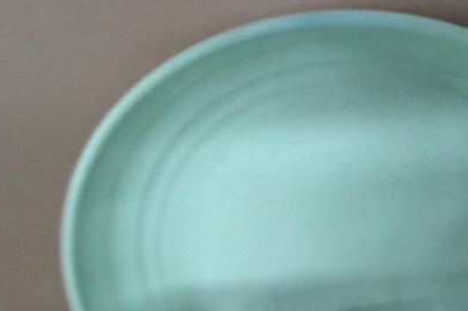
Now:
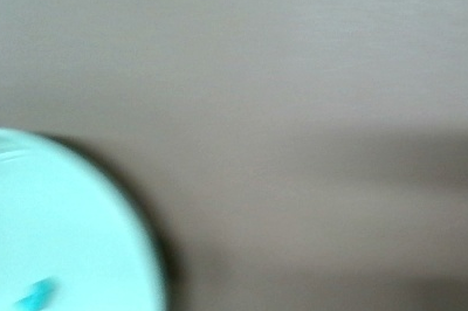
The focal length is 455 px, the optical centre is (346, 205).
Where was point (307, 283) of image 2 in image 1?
out of view
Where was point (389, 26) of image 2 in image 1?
out of view
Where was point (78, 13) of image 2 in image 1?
out of view
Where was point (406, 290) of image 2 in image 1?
out of view
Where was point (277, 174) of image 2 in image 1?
out of view
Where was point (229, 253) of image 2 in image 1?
out of view
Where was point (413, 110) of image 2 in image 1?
out of view
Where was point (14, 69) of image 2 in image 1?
out of view
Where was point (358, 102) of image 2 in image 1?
out of view
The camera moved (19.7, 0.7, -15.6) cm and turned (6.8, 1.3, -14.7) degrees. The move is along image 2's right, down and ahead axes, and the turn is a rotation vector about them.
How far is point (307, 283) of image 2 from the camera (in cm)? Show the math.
Match in image 1: out of view, so can't triangulate
Depth ≈ 28.5 cm
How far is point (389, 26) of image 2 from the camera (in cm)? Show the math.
Match in image 1: out of view, so can't triangulate
Depth ≈ 23.3 cm
